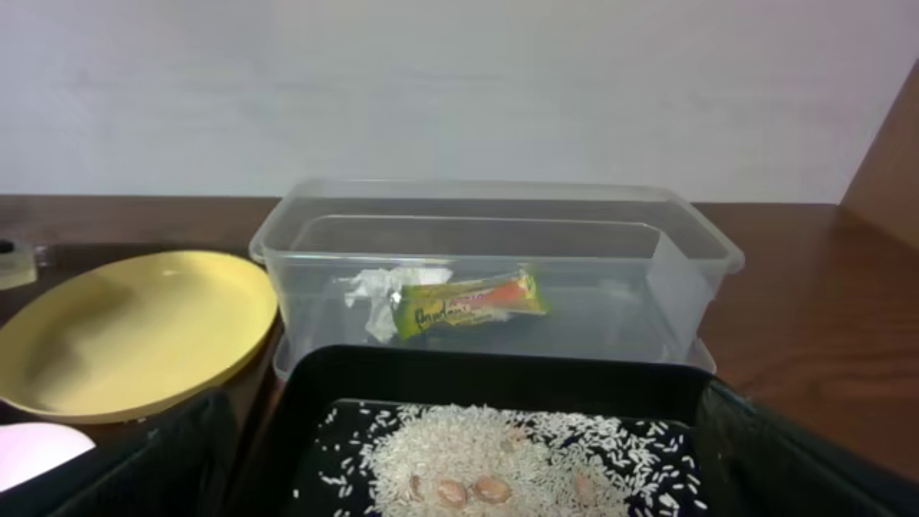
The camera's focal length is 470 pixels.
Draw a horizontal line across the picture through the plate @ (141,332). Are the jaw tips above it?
No.
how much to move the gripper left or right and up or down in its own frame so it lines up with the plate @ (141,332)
25.2 cm left and 13.7 cm down.
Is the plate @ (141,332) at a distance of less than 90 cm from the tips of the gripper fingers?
Yes.
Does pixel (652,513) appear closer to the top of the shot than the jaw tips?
No.
